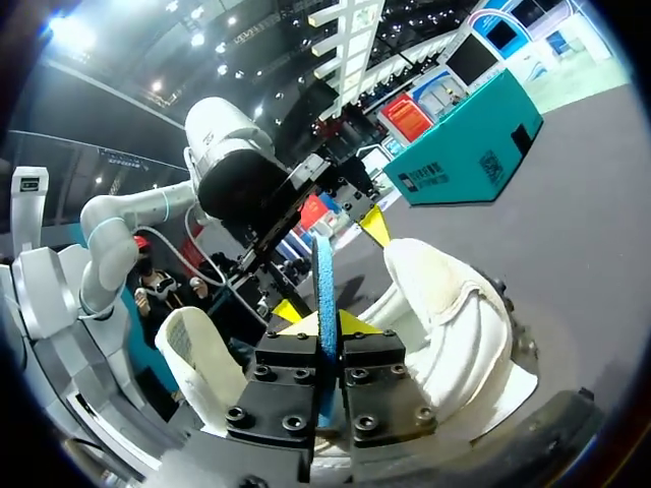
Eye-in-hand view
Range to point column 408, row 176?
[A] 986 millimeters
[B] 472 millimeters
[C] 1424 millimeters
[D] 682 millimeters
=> [B] 472 millimeters
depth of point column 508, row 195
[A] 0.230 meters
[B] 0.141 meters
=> [A] 0.230 meters
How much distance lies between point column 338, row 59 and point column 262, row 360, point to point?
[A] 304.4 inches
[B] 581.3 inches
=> [A] 304.4 inches
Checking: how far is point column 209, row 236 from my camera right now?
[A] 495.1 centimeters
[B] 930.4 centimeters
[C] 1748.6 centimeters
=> [A] 495.1 centimeters
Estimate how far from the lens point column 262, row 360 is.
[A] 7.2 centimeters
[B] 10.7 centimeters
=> [A] 7.2 centimeters
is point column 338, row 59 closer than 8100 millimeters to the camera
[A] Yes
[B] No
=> [A] Yes
